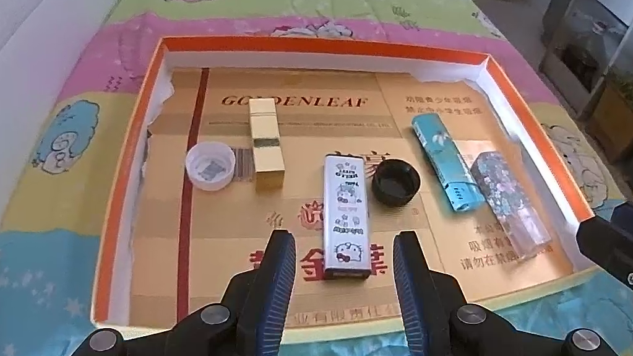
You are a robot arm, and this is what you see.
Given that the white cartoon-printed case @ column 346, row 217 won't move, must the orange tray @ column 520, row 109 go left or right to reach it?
Left.
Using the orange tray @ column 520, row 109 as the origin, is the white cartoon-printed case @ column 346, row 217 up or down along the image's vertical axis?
Down.
